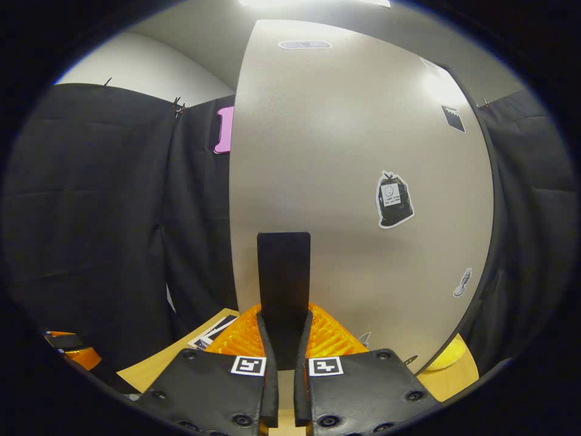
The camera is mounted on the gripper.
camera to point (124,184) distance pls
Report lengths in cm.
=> 75.4 centimeters
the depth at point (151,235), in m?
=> 0.888 meters
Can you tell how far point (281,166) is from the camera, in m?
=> 0.143 meters
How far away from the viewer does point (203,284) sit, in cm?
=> 100.2 centimeters
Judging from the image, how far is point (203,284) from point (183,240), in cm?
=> 32.0 centimeters
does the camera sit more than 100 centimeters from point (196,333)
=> No
